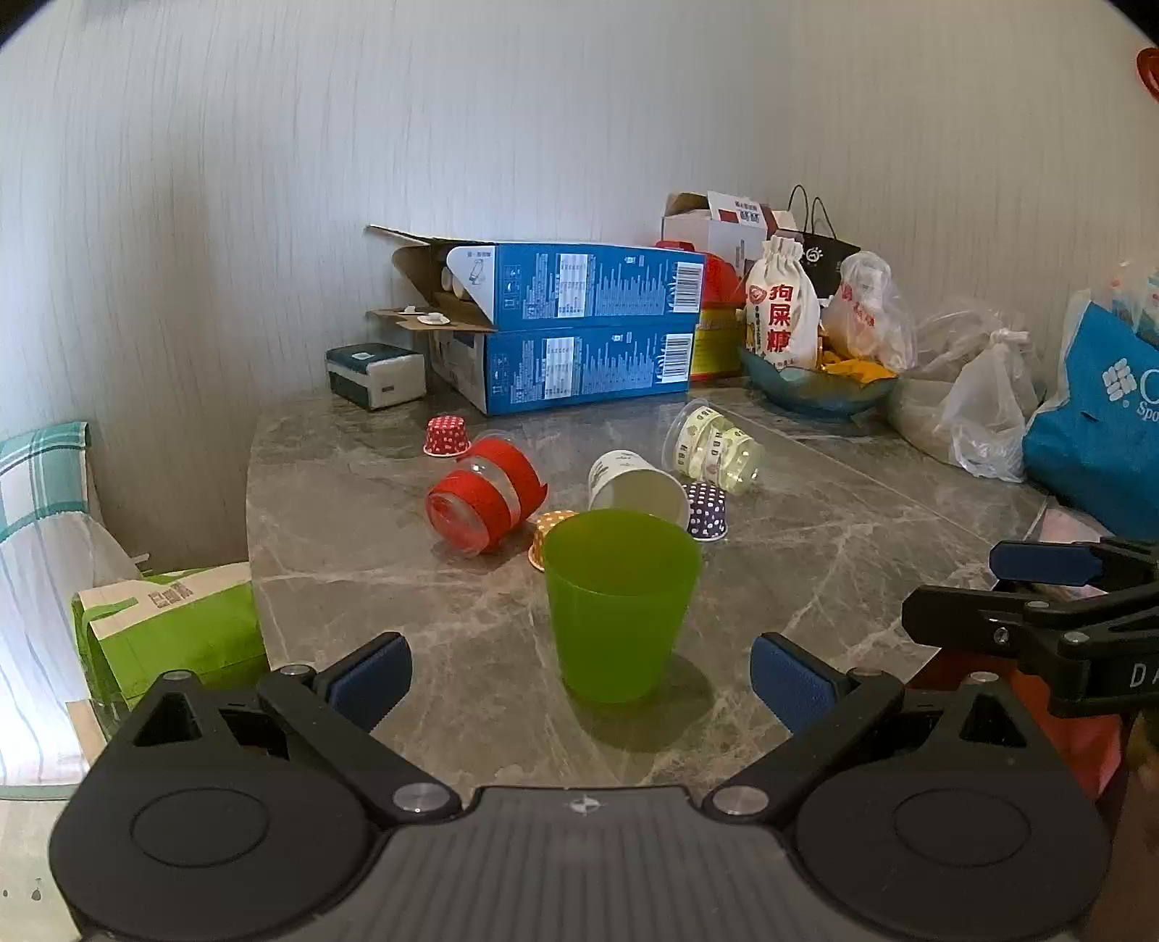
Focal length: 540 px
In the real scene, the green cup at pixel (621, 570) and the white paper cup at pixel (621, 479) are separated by 94 millimetres, point to point.
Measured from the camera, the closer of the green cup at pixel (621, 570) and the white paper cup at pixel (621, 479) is the green cup.
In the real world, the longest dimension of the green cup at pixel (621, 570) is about 98 millimetres.
